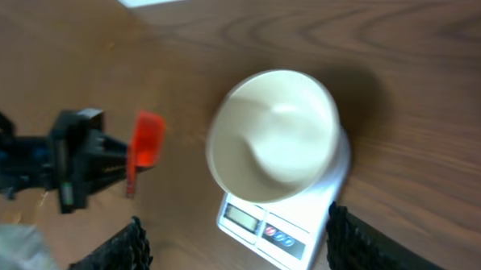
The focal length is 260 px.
Question: What's the depth to the white bowl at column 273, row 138 in millimetres? No need to be exact. Return JSON.
Answer: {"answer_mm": 381}

Question: My fingers vs the white bowl: how far apart, left to right in millimetres? No need to be exact. Return JSON. Count right as positive.
Answer: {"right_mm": 63}

Question: What left-right shift would put the TCP in line with the white rectangular digital scale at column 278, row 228 in millimetres? No need to be exact. Return JSON. Use signs: + is right.
Answer: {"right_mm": 66}

Question: How much approach distance remains between the fingertips and the white rectangular digital scale in millimetres? No need to be exact. Return JSON.
Answer: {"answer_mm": 205}

